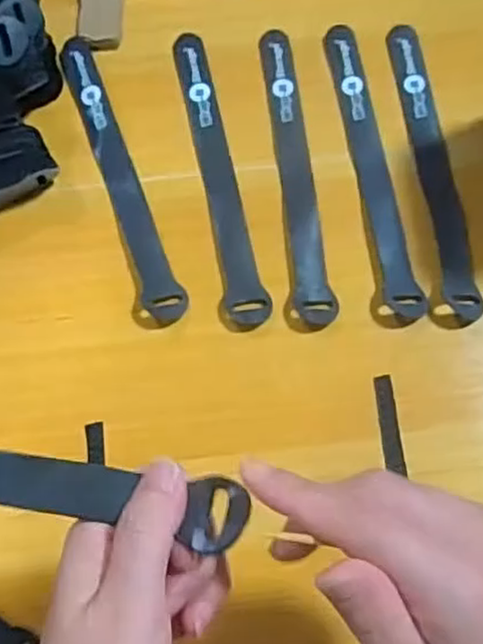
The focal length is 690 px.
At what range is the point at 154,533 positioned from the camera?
9.01 inches

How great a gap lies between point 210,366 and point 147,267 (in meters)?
0.071

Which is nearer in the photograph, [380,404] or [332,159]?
[380,404]

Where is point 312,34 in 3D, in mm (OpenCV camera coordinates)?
(47, -190, 485)

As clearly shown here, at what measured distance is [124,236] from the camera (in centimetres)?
42.4

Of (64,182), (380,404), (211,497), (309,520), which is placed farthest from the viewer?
(64,182)

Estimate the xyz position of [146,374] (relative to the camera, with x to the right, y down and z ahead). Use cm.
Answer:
(-5.4, 3.1, 39.5)

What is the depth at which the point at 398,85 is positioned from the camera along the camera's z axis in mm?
468

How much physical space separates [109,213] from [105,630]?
0.897 ft

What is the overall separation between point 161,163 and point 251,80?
8.5cm

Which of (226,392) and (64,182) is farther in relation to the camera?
(64,182)

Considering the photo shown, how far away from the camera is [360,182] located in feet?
1.440

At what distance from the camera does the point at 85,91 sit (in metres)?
0.463

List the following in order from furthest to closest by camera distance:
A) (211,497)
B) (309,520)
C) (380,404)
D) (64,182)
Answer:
(64,182) > (380,404) > (211,497) > (309,520)

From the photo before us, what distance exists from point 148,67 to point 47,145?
87mm

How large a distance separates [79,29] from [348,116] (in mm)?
190

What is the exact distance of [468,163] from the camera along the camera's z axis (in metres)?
0.445

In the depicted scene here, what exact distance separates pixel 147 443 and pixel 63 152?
19.3 cm

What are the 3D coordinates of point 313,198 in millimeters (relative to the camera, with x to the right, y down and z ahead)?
(44, -74, 433)

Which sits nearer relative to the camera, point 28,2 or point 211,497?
point 211,497

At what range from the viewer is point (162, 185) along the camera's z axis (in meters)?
0.437

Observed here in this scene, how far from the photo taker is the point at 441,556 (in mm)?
206

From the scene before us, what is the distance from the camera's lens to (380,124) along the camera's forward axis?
454 mm
